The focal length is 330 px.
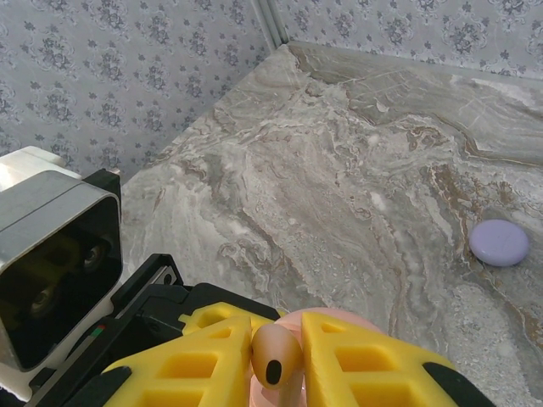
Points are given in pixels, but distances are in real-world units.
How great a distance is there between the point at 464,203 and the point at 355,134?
0.613 ft

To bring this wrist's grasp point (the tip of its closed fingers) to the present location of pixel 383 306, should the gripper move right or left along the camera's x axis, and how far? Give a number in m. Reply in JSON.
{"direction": "right", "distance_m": 0.114}

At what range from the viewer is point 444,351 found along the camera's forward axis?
0.984 ft

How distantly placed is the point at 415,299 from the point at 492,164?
0.629ft

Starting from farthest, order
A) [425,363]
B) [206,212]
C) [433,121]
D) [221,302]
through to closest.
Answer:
1. [206,212]
2. [433,121]
3. [221,302]
4. [425,363]

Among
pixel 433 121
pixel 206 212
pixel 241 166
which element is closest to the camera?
pixel 433 121

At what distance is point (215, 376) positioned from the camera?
0.061 m

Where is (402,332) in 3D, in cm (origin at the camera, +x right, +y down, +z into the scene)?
(12.6, 12.7, 32.1)

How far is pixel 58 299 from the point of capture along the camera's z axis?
0.376ft

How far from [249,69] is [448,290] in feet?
2.091

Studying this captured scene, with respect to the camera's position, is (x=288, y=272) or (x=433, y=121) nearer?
(x=288, y=272)

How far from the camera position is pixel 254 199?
0.495 meters

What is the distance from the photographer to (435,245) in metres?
0.359

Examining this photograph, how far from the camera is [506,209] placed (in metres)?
0.353

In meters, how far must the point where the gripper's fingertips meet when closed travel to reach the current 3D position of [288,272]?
0.315

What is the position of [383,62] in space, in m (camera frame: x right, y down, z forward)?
(0.192, -0.246, 0.575)

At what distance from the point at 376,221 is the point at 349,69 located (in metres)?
0.327

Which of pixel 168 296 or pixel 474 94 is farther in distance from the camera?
pixel 474 94

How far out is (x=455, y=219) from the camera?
36.8 centimetres

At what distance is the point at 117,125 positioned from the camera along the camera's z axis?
639 mm

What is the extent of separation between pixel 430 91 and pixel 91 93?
568mm

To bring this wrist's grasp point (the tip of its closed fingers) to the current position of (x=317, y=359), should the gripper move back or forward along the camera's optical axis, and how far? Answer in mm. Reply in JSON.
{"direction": "back", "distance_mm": 28}

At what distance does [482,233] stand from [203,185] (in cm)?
40.2

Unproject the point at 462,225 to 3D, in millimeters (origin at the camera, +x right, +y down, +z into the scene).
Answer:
(208, 24, 361)

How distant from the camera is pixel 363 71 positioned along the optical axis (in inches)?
22.86

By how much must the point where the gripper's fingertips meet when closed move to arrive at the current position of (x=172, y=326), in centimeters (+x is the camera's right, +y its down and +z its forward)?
(-4.3, 1.7, 4.6)

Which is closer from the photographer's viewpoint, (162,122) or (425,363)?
(425,363)
